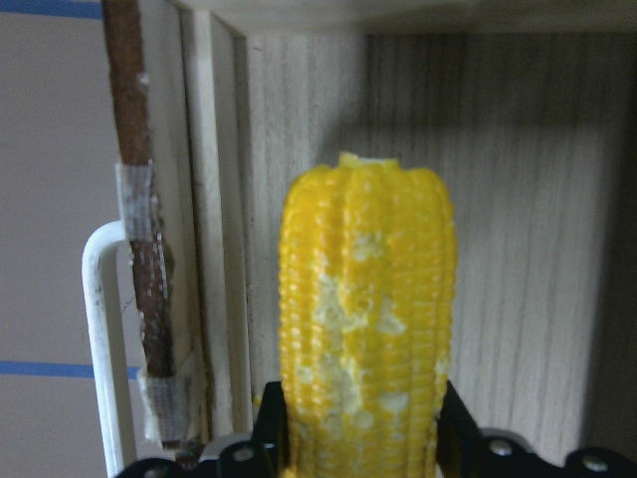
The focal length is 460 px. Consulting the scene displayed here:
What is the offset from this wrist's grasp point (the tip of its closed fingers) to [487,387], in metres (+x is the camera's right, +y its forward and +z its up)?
(0.063, 0.051, -0.010)

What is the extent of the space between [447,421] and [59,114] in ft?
0.953

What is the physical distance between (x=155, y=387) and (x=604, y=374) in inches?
7.61

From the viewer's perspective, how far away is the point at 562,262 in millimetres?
199

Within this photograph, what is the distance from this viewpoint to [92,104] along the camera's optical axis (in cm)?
29.2

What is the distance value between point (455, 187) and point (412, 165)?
0.020m

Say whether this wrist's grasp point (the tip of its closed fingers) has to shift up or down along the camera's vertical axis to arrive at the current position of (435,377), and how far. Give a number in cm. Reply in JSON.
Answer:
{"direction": "up", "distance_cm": 2.0}

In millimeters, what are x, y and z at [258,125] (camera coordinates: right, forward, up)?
(-25, 185, 46)

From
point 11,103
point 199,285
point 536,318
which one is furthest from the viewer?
point 11,103

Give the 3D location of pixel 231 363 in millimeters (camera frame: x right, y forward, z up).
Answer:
(-33, 168, -45)

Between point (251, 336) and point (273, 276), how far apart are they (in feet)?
0.096

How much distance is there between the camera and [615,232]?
196 millimetres

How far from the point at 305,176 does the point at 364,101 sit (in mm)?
73

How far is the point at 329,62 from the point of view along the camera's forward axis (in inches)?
7.09

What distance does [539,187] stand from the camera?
0.630 feet

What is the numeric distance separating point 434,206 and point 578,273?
0.115m

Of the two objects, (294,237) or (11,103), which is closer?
(294,237)

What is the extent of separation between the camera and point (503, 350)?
0.207 metres

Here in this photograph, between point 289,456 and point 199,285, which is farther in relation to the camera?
point 199,285

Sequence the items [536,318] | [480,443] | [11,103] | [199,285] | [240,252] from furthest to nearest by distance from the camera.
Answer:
[11,103], [536,318], [240,252], [199,285], [480,443]

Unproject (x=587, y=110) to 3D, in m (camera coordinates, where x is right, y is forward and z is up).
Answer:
(0.108, 0.186, 0.053)

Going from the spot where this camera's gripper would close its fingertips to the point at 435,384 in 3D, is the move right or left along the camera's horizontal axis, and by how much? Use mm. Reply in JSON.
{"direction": "right", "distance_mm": 19}

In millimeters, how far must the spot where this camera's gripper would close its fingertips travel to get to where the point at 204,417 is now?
53

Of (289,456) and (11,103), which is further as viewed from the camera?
(11,103)

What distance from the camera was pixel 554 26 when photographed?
17.2cm

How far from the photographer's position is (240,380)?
0.180 meters

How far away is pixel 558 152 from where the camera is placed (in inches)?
7.45
